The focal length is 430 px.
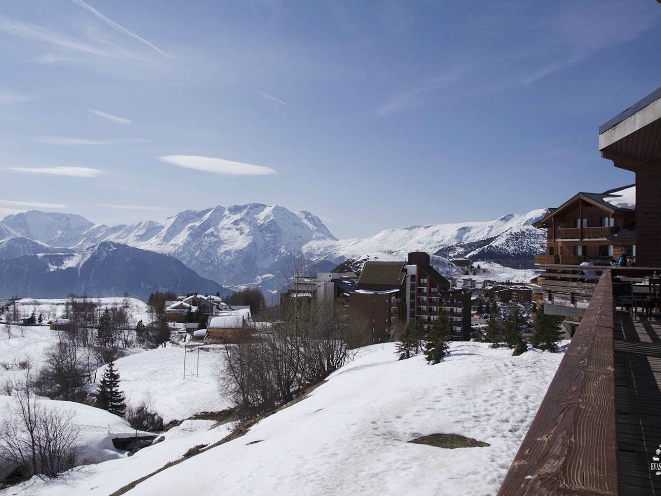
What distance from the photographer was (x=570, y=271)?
59.0ft

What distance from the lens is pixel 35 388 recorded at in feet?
164

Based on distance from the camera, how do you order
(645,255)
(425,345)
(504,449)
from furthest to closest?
(425,345) > (645,255) > (504,449)

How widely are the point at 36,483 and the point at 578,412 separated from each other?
27.8 metres

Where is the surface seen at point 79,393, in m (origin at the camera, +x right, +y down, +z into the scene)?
(-27.48, 16.00, 47.71)

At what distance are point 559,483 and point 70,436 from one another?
32.8 meters

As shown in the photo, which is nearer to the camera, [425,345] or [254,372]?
[425,345]

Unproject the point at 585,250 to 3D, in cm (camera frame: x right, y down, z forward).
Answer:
(1509, 16, 2561)

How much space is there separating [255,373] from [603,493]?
85.1 feet

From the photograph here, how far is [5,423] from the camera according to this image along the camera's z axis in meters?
26.5

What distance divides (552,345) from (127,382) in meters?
47.8

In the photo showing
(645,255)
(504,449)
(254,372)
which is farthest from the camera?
(254,372)

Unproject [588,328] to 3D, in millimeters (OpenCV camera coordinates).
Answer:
(2223, 695, 3728)

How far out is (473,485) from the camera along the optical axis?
6460mm

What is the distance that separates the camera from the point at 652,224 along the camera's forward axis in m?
14.1

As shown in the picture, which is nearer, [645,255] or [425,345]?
[645,255]

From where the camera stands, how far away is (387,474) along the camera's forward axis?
283 inches

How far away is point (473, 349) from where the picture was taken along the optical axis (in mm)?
19761

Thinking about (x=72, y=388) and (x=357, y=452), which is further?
(x=72, y=388)

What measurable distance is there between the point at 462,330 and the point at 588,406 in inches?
2225

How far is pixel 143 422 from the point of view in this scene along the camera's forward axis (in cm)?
3849

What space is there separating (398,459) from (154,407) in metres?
40.1

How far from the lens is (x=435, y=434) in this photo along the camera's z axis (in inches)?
357
